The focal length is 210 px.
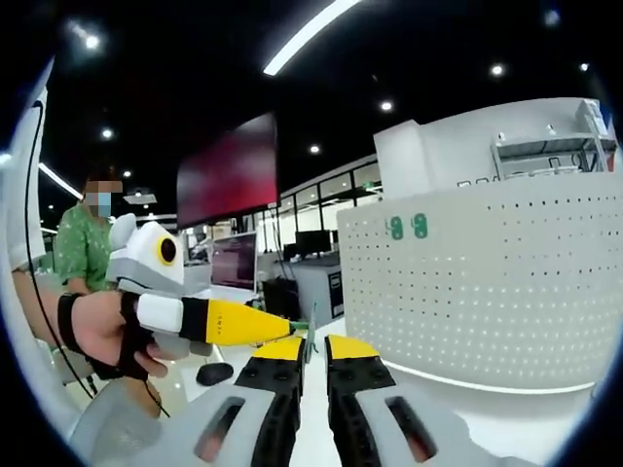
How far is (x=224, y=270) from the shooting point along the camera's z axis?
84.0cm

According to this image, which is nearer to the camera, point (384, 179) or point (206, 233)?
point (384, 179)

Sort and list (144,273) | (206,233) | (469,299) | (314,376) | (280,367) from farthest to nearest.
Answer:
(206,233) → (314,376) → (469,299) → (144,273) → (280,367)

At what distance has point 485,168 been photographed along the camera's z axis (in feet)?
5.82

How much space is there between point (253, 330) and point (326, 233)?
313.3 cm

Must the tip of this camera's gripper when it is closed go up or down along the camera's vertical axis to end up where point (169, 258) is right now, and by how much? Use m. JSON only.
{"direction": "up", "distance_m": 0.039}

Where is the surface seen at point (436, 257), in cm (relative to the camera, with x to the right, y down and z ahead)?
(21.1, 2.9, 31.3)

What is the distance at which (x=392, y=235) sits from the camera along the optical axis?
0.38 m

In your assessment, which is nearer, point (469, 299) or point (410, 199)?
point (469, 299)

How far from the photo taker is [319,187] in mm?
4891

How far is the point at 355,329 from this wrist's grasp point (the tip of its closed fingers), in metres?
0.40

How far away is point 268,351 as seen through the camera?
3.30 inches

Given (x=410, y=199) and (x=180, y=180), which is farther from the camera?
(x=180, y=180)

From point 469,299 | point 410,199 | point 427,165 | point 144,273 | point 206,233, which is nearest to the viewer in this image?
point 144,273

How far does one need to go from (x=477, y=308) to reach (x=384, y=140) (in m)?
2.96

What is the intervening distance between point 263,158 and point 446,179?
2.56 m

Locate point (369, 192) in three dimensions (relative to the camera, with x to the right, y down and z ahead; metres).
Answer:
(1.047, -0.937, 3.783)

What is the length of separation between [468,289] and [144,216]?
6.75m

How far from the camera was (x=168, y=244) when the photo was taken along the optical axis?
0.16 meters

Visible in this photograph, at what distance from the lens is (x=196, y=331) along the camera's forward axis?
0.09 metres

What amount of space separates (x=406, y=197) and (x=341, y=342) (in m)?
0.33

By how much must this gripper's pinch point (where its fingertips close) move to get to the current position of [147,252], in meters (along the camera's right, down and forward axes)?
(-0.151, -0.046, 0.002)

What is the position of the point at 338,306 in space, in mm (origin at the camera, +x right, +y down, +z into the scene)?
(279, 786, 2356)

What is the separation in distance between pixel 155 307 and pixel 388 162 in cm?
301.0

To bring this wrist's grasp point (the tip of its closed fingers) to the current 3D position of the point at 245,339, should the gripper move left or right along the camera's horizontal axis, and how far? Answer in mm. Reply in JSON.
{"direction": "left", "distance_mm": 49}

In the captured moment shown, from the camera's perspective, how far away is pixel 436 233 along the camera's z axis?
30.9 cm

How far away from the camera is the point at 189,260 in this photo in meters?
4.47
